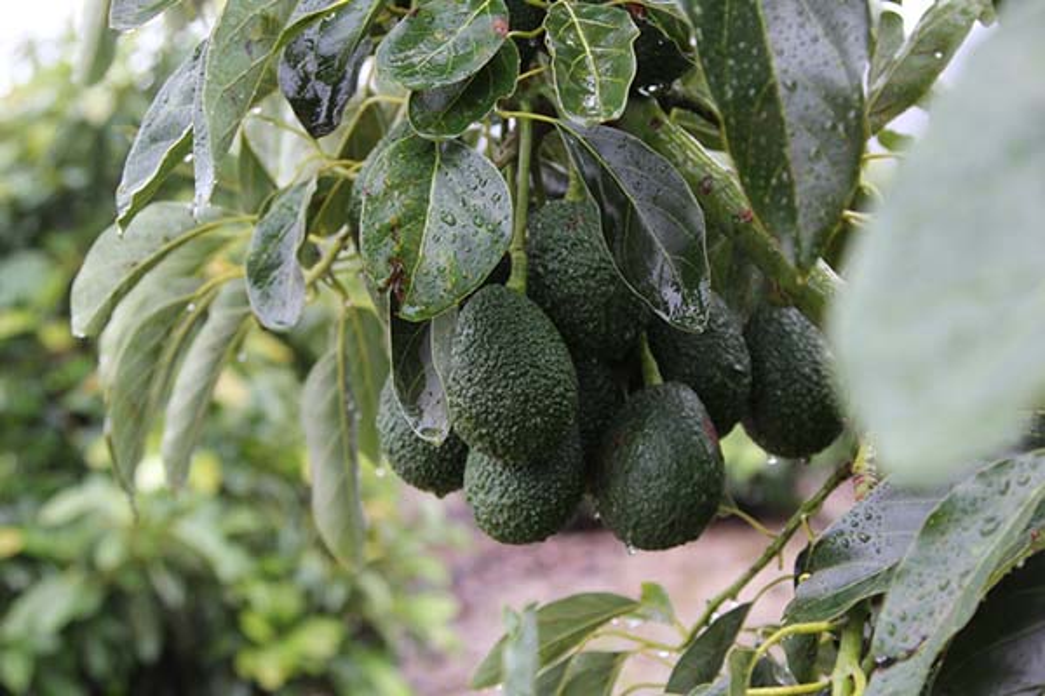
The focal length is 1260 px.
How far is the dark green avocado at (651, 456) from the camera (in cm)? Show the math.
Edges: (659, 383), (658, 550)
True span ≈ 9.9 cm
Span in the image = √((659 - 658)² + (550 - 383)²) = 167 px
Depth = focal length × true span / span in the image = 1260 × 9.9 / 167 = 74.7 cm
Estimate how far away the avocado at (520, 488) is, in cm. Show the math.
Edges: (463, 485), (583, 485)
True span ≈ 7.2 cm
Span in the image = 583 - 463 = 120 px
Depth = focal length × true span / span in the image = 1260 × 7.2 / 120 = 75.6 cm
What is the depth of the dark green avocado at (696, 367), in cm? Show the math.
Edges: (672, 326), (720, 438)
True span ≈ 7.6 cm
Span in the image = √((720 - 672)² + (438 - 326)²) = 122 px
Depth = focal length × true span / span in the image = 1260 × 7.6 / 122 = 78.5 cm
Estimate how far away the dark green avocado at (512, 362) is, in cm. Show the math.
Edges: (511, 287), (511, 461)
True span ≈ 9.8 cm
Span in the image = 461 - 287 = 174 px
Depth = focal length × true span / span in the image = 1260 × 9.8 / 174 = 71.0 cm
